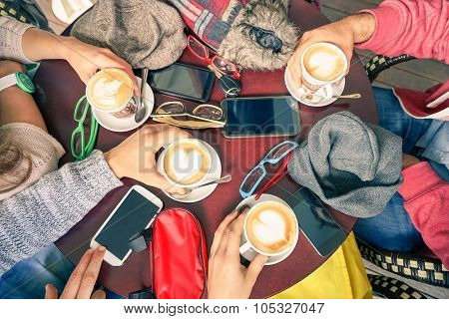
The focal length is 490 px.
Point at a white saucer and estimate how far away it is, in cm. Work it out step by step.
Position in the image: (261, 199)
Opposite edges: (255, 195), (283, 259)
Span in the image = sqrt((283 - 255)**2 + (259 - 195)**2) = 70 px
Actual span ~ 13.2 cm
Depth = focal length * actual span / span in the image = 490 * 13.2 / 70 = 92.4 cm
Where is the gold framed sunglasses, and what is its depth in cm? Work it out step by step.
Position in the image: (190, 118)
Opposite edges: (152, 114), (224, 120)
Span in the image = sqrt((224 - 152)**2 + (120 - 114)**2) = 72 px
Actual span ~ 14.3 cm
Depth = focal length * actual span / span in the image = 490 * 14.3 / 72 = 97.3 cm
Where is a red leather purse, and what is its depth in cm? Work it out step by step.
Position in the image: (174, 256)
Opposite edges: (174, 208), (175, 298)
Span in the image = sqrt((175 - 174)**2 + (298 - 208)**2) = 90 px
Actual span ~ 16.8 cm
Depth = focal length * actual span / span in the image = 490 * 16.8 / 90 = 91.5 cm
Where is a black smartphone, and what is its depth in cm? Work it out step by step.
Position in the image: (260, 117)
Opposite edges: (225, 117), (298, 116)
Span in the image = sqrt((298 - 225)**2 + (117 - 116)**2) = 73 px
Actual span ~ 14.4 cm
Depth = focal length * actual span / span in the image = 490 * 14.4 / 73 = 96.7 cm
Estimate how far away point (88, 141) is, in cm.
97.5
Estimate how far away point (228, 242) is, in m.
0.883
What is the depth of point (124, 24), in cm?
93.1
